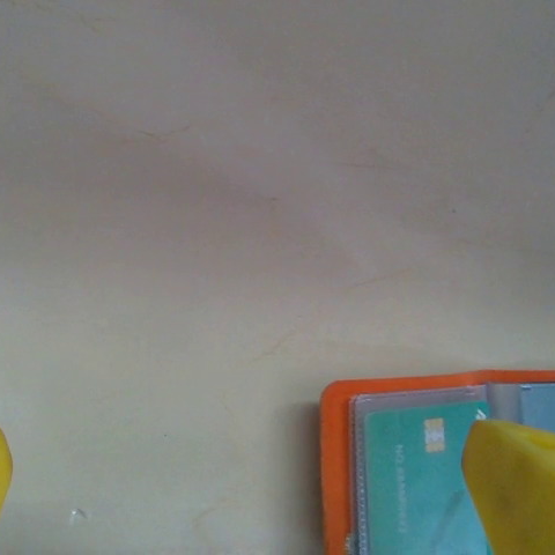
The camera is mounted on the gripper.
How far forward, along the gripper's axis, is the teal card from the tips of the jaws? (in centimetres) about 3.4 cm
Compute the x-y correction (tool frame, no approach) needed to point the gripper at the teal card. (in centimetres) 6.3 cm right / 6.3 cm down
